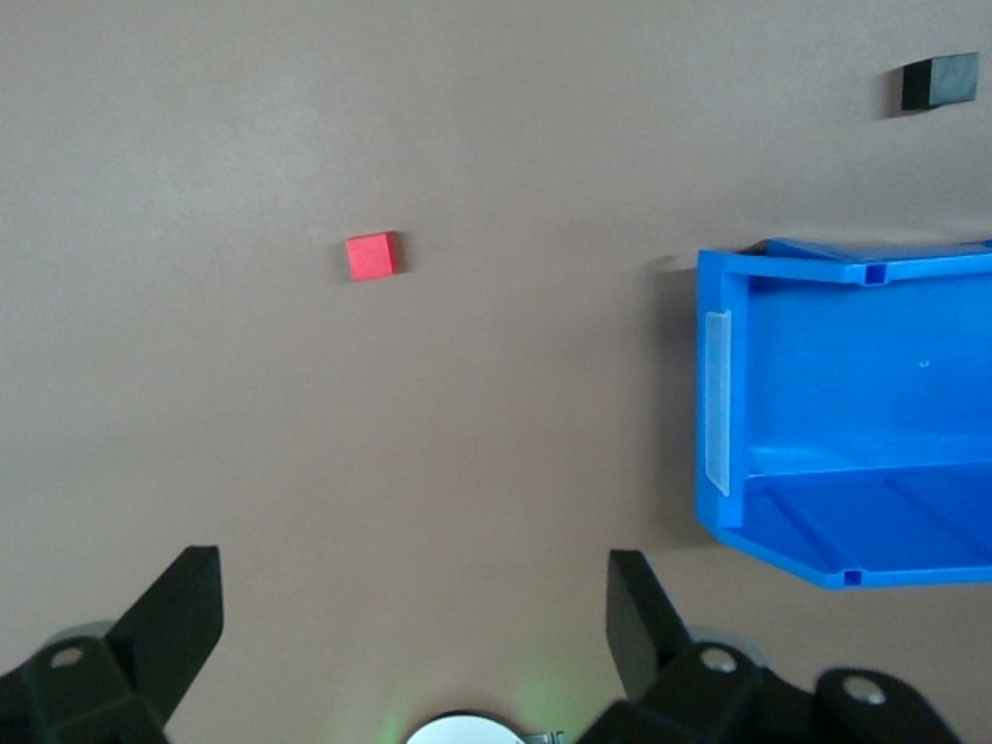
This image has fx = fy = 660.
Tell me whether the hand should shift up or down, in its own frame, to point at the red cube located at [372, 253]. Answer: up
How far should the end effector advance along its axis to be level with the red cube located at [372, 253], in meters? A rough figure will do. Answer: 0.40
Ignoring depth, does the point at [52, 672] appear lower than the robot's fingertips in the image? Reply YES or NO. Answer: YES
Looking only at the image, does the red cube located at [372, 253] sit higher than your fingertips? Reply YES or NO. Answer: YES
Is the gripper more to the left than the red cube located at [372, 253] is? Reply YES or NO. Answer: NO
